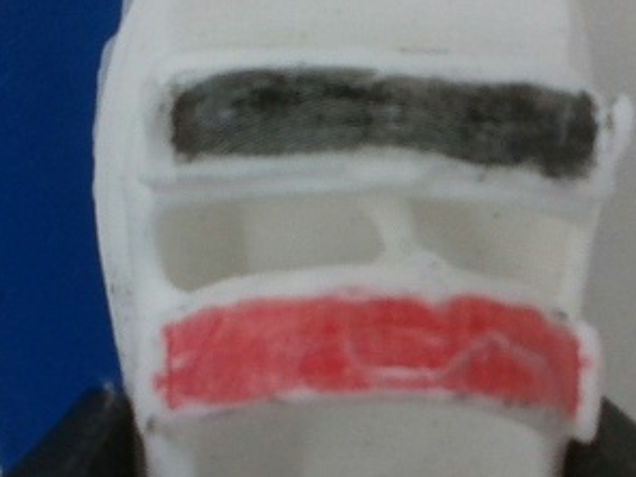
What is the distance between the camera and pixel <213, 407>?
Looking through the camera, pixel <213, 407> is about 0.089 m away.

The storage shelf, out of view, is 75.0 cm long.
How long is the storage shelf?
75.0 cm

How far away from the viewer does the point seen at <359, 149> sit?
By my estimate, the point seen at <359, 149> is 0.090 m from the camera.

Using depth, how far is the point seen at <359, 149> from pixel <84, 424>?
In the real scene, the point seen at <359, 149> and pixel <84, 424> are separated by 0.044 m, point to point.

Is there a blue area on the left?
Yes, there is.

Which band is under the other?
The red band is under the black one in the photo.

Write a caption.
A blurry close-up of a white object with two colored bands.

